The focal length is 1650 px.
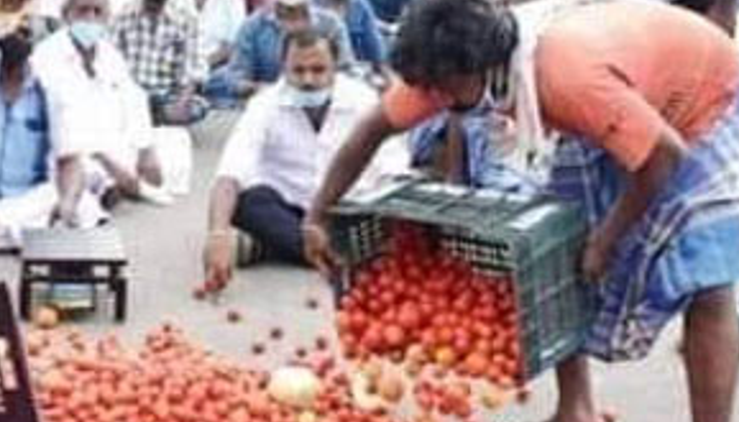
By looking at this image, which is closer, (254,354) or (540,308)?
(540,308)

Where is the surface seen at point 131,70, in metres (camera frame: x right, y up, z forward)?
(-1.40, 0.83, 9.61)

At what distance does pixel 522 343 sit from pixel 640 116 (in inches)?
24.5

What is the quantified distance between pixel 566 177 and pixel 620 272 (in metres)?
0.28

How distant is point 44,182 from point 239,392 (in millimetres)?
2708

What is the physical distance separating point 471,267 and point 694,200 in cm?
58

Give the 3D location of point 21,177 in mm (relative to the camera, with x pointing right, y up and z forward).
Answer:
(-1594, 153, 7449)

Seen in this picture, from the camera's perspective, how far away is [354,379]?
5323 millimetres

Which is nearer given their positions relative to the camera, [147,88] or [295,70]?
[295,70]

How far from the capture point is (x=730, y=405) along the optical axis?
174 inches

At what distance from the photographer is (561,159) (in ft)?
14.4

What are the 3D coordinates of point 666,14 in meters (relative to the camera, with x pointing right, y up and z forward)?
(0.73, 0.49, 4.15)

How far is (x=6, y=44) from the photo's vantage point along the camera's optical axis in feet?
23.2

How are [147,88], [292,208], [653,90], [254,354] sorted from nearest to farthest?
1. [653,90]
2. [254,354]
3. [292,208]
4. [147,88]

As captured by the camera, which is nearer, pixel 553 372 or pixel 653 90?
pixel 653 90

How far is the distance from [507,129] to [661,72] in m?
0.40

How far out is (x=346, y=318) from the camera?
4324mm

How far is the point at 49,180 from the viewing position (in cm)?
750

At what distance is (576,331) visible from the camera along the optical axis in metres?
4.34

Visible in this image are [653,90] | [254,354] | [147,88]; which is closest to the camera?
[653,90]

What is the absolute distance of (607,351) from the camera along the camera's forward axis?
4.46 meters

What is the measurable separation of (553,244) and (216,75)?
20.6 ft

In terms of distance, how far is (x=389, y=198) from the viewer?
14.2 feet
